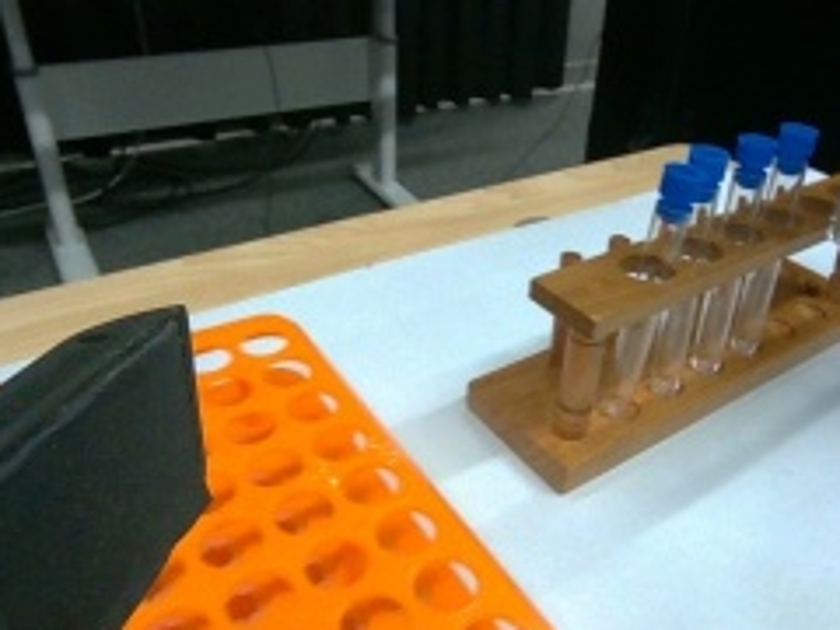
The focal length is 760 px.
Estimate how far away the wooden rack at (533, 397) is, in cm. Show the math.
Actual span ≈ 17.6 cm
Opposite edges: (484, 418), (824, 230)
Span in the image = √((824 - 484)² + (418 - 230)²) = 389 px
Depth = focal length × actual span / span in the image = 760 × 17.6 / 389 = 34.4 cm
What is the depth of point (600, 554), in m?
0.286
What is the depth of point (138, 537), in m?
0.078
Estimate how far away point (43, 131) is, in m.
1.475
